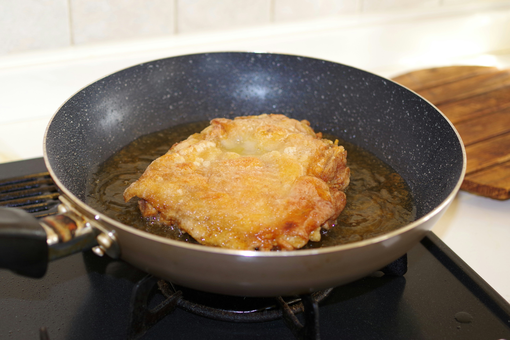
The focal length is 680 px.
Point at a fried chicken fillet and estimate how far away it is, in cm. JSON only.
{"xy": [248, 183], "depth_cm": 45.7}
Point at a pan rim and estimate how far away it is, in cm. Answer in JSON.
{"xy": [254, 252], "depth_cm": 36.5}
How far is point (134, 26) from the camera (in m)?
0.677
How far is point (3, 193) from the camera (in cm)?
54.4
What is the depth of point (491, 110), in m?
0.653
